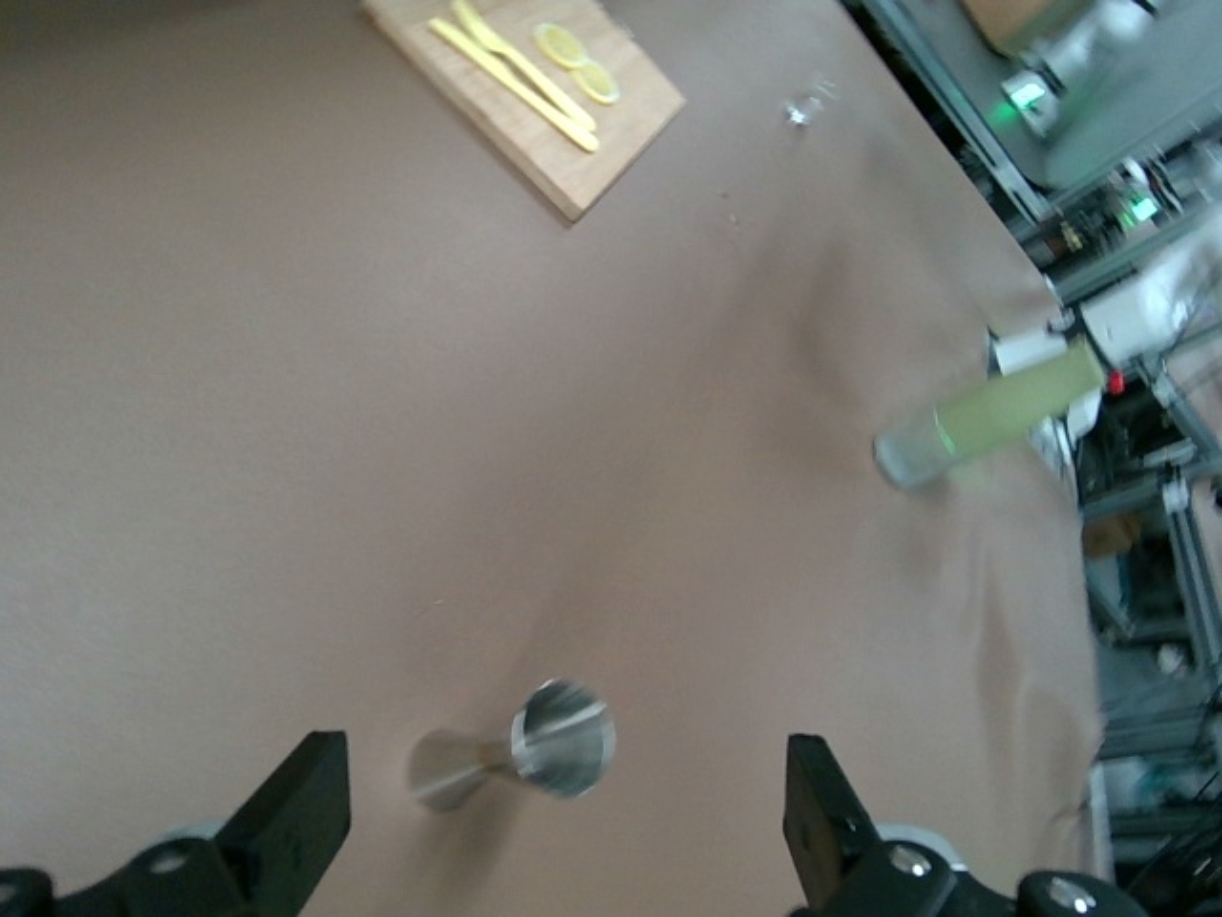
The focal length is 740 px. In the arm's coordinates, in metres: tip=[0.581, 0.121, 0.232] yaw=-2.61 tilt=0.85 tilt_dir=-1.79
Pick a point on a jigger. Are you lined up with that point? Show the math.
Jigger: pixel (558, 749)
Where the gripper would land, going straight down: (275, 809)
Offset right in the picture ≈ 0.084 m
Offset up in the picture ≈ 0.020 m
Picture right, in the arm's axes = (cos(yaw), sin(yaw)) = (cos(-2.61), sin(-2.61)) = (-0.862, -0.507)
Picture up, in the arm's axes = (-sin(yaw), cos(yaw)) = (0.507, -0.862)
Move = offset right × picture right + offset up × picture up = 0.084 × (-0.862, -0.507) + 0.020 × (0.507, -0.862) = (-0.062, -0.060) m
New position = tip + move = (0.581, 0.121) + (-0.062, -0.060) = (0.519, 0.061) m
Length of the move = √((-0.062)² + (-0.060)²) = 0.086 m
Lined up (within 0.02 m)? 0.086 ≥ 0.02, so no
